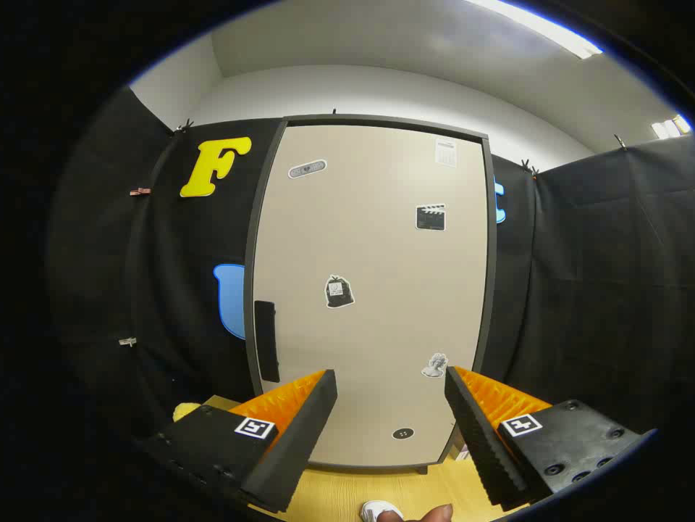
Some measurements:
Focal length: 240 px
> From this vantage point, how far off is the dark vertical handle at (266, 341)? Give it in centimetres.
33.8 cm
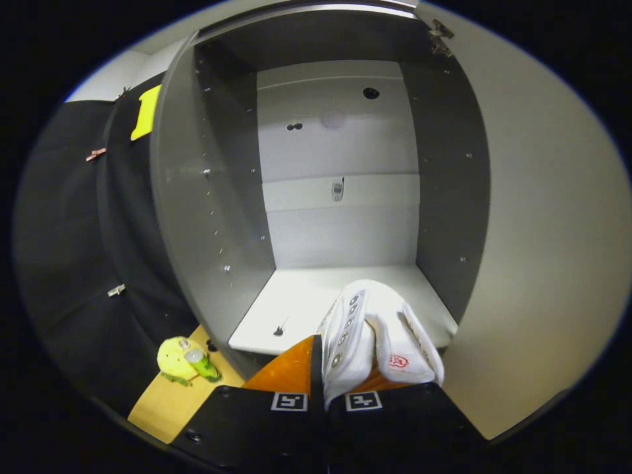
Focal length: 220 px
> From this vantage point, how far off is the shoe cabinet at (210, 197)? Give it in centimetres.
27.6 cm
